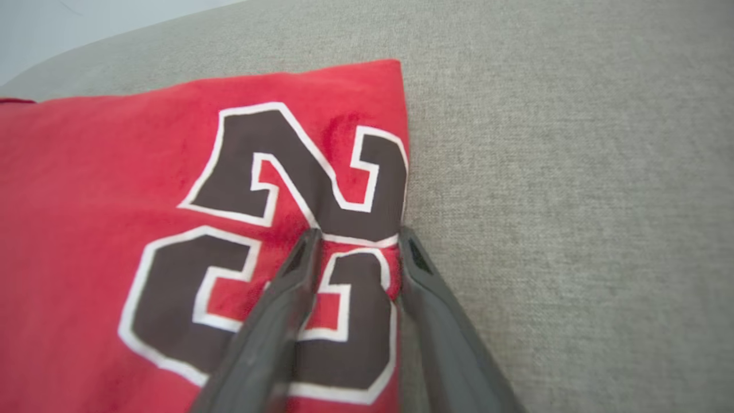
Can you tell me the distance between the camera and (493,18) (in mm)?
151

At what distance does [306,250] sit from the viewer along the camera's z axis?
0.09 metres

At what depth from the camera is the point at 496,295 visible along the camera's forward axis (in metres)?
0.09

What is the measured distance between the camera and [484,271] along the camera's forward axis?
90 mm

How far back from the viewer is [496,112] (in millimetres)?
116

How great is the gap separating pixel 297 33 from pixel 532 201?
0.619 ft

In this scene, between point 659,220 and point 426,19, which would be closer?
point 659,220

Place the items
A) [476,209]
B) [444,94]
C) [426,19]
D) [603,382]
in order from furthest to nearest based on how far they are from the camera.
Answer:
[426,19], [444,94], [476,209], [603,382]

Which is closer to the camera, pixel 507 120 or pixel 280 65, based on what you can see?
pixel 507 120

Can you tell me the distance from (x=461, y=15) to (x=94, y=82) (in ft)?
1.03

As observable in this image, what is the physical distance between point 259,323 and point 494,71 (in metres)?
0.14

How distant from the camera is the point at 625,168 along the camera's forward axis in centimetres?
9.3

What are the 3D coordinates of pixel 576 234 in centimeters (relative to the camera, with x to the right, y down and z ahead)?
(6.7, 0.2, 8.8)

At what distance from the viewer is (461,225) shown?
0.320 feet

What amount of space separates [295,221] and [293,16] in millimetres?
197

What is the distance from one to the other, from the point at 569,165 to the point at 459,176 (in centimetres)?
3.8

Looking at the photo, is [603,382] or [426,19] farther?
[426,19]

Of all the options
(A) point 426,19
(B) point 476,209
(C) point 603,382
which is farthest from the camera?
(A) point 426,19

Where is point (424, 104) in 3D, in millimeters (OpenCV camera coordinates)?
(26, -56, 127)

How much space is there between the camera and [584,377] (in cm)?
7.3

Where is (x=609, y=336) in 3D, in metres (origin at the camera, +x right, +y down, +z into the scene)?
(0.068, 0.030, 0.075)

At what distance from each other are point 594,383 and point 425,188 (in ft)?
0.25

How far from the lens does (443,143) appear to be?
0.11 meters
